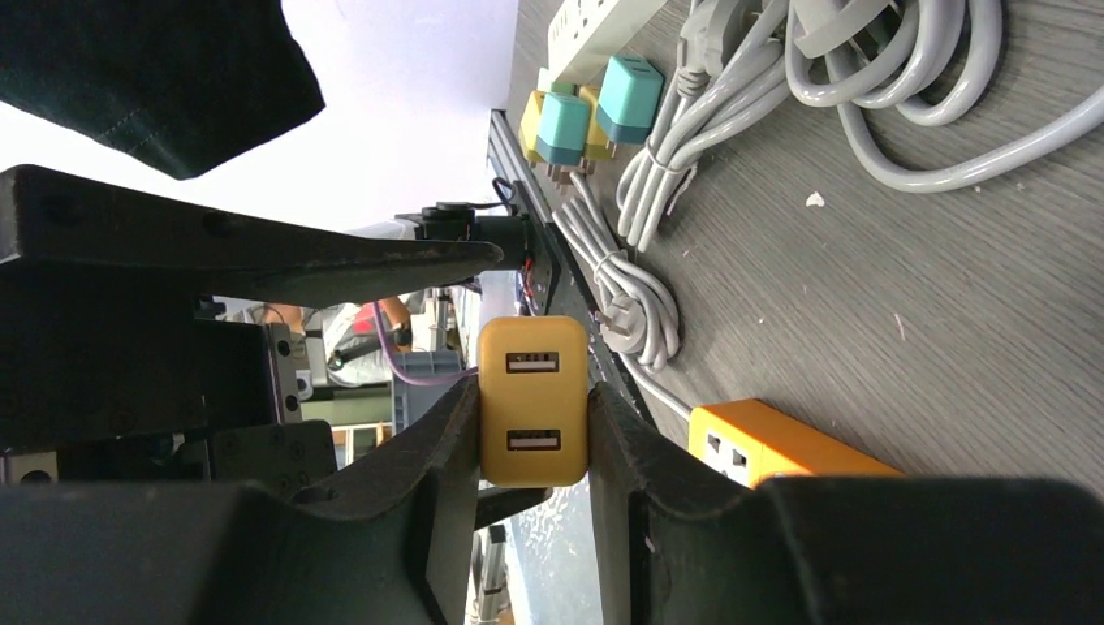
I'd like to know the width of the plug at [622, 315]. ~27mm
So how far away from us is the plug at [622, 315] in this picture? ~351mm
